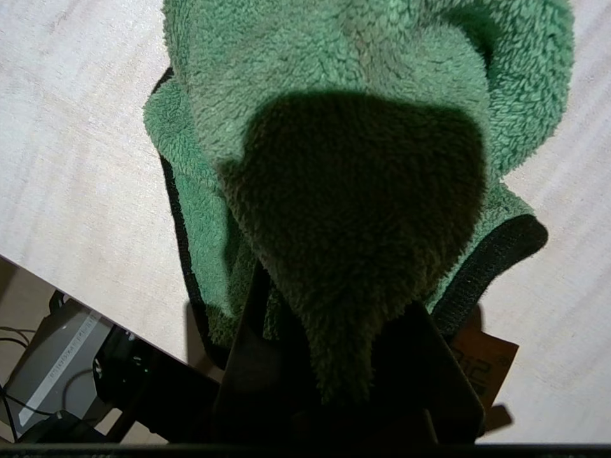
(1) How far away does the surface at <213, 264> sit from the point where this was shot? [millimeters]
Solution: 143 millimeters, roughly.
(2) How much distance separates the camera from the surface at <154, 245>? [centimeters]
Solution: About 16.3 centimeters from the camera.
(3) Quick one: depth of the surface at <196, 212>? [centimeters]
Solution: Approximately 13.9 centimeters.
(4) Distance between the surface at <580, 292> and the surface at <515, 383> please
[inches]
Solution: I get 1.7 inches.
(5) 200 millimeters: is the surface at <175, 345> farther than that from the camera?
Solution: No.
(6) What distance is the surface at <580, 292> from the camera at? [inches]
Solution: Around 6.2 inches.
